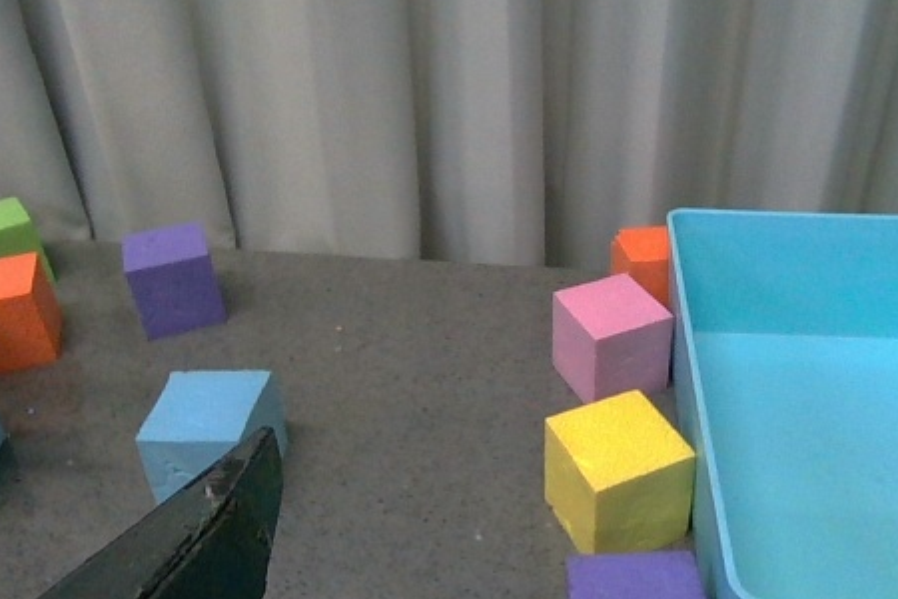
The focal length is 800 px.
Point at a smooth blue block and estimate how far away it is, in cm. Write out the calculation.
Pixel: (208, 412)
Opposite edges: (138, 448), (277, 394)
Size in the image = sqrt((277 - 138)**2 + (448 - 394)**2) = 149 px
Physical size ~ 7.8 cm
Distance = focal length * physical size / size in the image = 800 * 7.8 / 149 = 41.9 cm
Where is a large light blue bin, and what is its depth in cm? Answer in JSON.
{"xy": [841, 336], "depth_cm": 59.9}
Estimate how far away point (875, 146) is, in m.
0.71
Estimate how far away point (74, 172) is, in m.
0.72
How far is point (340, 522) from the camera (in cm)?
44.9
